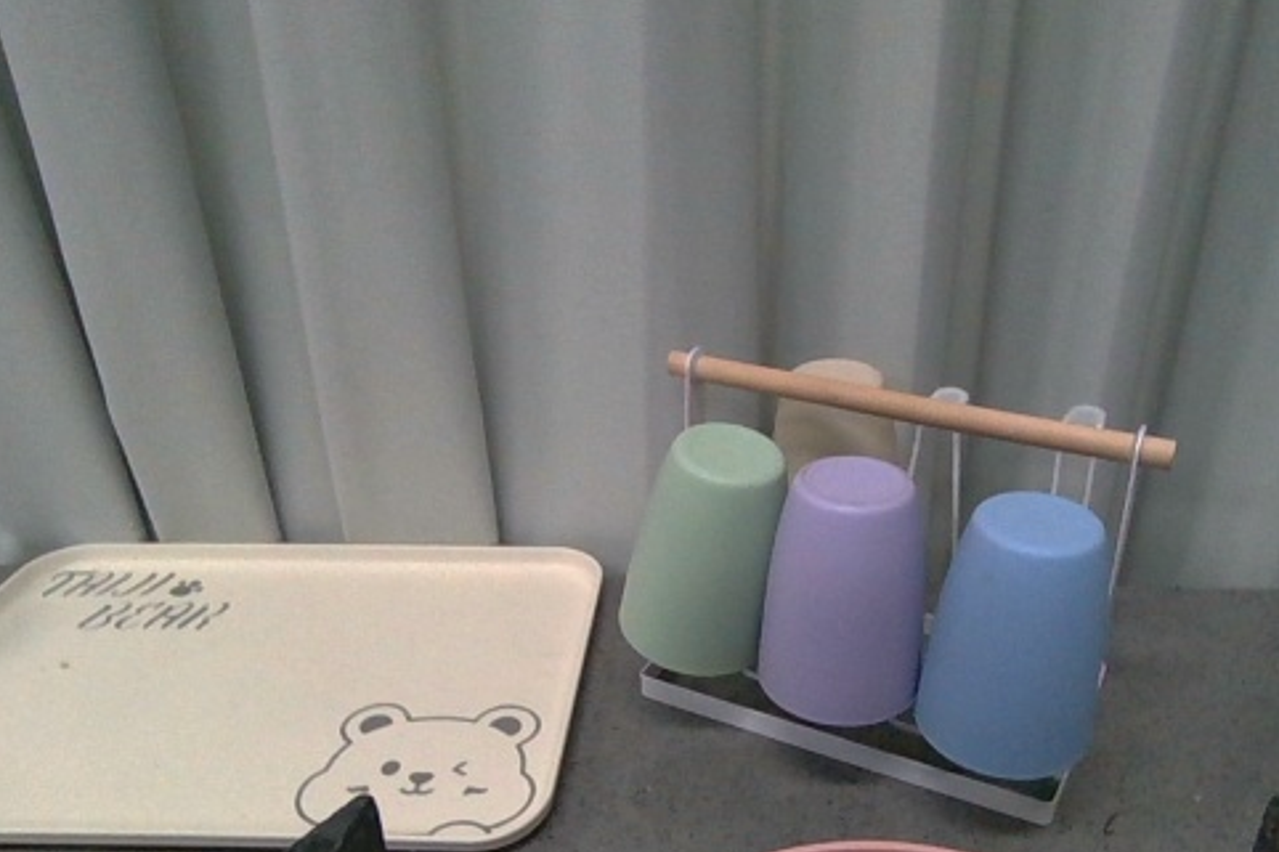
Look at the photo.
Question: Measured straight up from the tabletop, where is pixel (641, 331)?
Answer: 17.6 cm

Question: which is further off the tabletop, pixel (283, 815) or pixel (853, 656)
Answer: Pixel (853, 656)

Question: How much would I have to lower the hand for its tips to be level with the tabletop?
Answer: 28.7 cm

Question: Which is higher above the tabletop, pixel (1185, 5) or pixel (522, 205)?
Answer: Pixel (1185, 5)

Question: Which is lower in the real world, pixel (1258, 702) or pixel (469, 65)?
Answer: Pixel (1258, 702)

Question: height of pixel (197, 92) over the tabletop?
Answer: 30.1 cm

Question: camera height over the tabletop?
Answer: 35.7 cm

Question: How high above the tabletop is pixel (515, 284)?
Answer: 19.7 cm

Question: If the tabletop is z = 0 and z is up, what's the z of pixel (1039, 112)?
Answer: 28.9 cm

